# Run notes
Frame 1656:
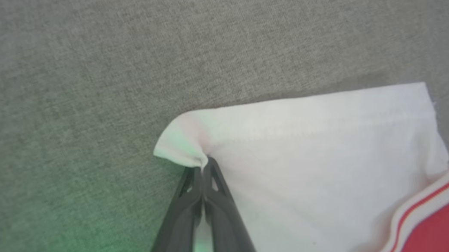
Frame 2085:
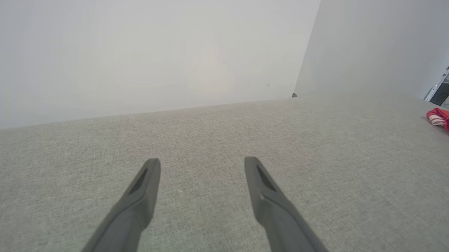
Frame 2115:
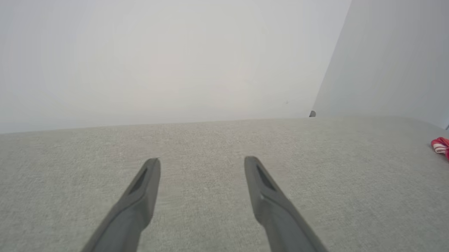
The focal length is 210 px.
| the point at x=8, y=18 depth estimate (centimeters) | 35 |
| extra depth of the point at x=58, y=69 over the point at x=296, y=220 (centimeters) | 35 |
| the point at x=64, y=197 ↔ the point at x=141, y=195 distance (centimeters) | 18 |
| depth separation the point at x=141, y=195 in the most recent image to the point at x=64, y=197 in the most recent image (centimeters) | 12 |
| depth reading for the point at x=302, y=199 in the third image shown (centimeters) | 23 |
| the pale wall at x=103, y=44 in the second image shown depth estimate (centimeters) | 39 |
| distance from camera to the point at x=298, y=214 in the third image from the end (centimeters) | 11 |
